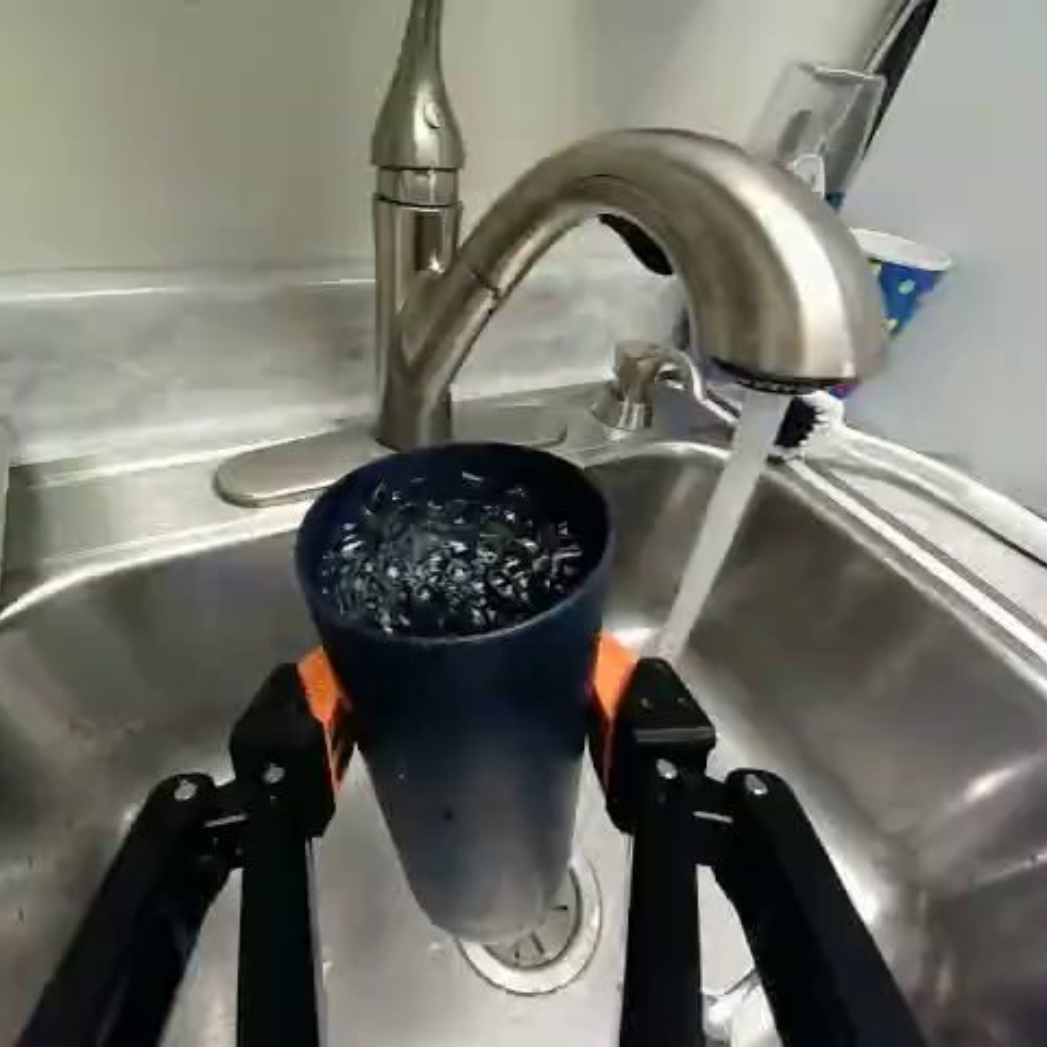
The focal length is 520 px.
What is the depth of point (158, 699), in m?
0.332
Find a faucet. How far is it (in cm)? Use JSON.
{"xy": [773, 267], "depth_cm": 14.0}
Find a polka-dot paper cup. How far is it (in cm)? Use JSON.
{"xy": [908, 267], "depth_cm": 36.7}
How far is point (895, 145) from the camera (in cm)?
41.0
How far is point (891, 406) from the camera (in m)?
0.450
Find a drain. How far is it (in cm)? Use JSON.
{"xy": [528, 965], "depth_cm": 35.3}
